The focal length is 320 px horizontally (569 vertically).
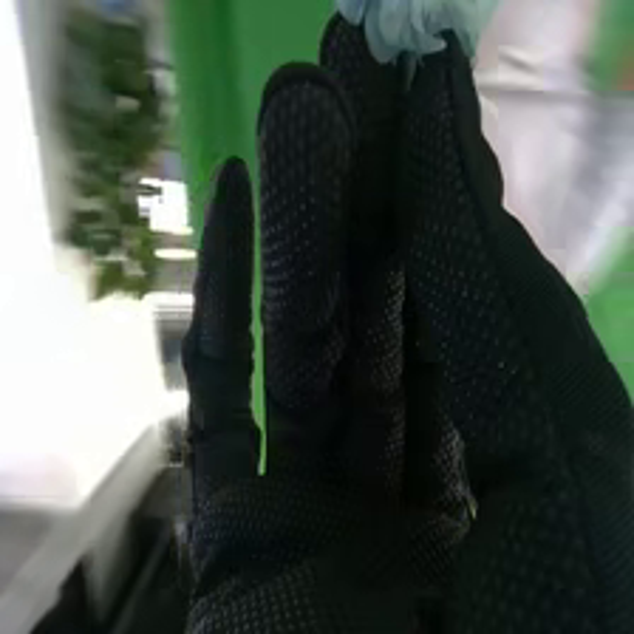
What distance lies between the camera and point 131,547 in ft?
8.65

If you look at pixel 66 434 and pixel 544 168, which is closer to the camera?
pixel 544 168

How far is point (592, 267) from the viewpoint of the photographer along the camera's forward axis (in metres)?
0.68

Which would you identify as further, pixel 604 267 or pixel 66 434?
pixel 66 434

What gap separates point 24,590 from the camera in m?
2.18

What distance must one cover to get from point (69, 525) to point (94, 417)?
0.50 meters

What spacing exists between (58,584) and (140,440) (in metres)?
0.78

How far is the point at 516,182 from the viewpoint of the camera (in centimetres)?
64.8

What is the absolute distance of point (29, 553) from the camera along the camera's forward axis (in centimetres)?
230.9

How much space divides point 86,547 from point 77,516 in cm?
21.0

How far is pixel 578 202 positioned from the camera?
653mm

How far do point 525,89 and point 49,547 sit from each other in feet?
10.48

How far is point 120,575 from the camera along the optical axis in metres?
2.55

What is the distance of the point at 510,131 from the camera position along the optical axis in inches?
24.94

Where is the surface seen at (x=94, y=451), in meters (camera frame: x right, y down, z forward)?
(-1.759, 0.600, 2.475)

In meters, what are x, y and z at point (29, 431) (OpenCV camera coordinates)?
(-2.009, 0.455, 2.194)
